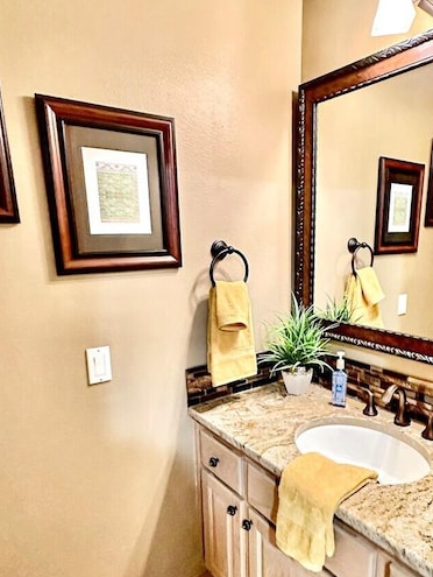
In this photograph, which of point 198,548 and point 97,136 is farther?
point 198,548

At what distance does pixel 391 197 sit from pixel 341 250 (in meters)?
0.28

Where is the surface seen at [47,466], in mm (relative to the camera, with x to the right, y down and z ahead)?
(-539, 587, 1298)

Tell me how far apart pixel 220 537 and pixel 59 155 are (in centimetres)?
142

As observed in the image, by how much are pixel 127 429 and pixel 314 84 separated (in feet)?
4.94

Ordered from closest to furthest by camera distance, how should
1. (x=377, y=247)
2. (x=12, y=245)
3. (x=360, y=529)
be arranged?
(x=360, y=529), (x=12, y=245), (x=377, y=247)

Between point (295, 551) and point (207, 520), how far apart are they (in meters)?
0.63

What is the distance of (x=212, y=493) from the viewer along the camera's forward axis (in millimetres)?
1463

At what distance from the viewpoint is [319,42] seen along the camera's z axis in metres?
1.65

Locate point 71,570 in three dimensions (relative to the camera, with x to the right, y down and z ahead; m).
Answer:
(-0.50, 0.99, 1.35)

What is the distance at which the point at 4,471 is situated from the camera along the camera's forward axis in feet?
4.04

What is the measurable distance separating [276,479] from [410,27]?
146 cm

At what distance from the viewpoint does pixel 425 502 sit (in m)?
0.87

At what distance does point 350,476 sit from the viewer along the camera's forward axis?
971 mm

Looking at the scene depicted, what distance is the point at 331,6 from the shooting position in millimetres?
1593

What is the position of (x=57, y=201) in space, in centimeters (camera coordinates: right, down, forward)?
(-45, -24, 126)

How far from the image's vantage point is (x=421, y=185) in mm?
1284

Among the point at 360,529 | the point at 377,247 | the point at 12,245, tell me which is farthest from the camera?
the point at 377,247

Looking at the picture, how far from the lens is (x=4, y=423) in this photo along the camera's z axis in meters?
1.22

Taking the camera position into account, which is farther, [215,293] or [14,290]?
[215,293]

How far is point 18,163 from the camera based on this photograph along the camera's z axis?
1.22 meters

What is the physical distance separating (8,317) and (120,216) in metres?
0.45

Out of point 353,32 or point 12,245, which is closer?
point 12,245
